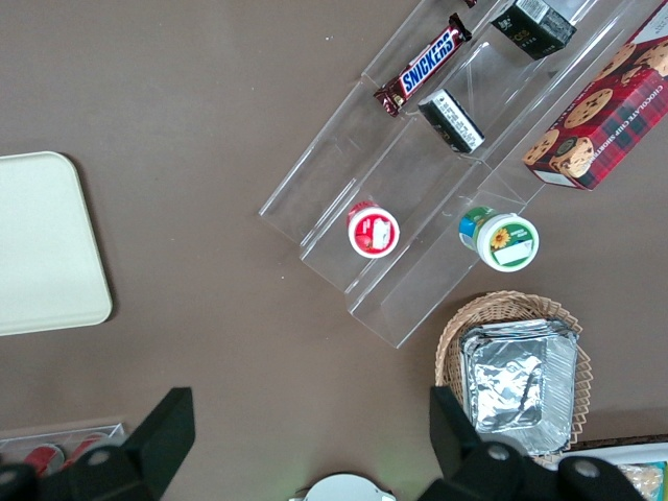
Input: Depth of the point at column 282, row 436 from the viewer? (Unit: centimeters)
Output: 69.2 cm
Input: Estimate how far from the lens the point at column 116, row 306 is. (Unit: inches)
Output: 24.5 in
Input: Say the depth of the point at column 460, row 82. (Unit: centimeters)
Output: 55.8 cm
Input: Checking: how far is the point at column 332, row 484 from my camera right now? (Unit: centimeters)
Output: 70.8 cm
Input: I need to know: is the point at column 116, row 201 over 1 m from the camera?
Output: No
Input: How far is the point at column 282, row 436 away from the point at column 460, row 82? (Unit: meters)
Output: 0.610 m
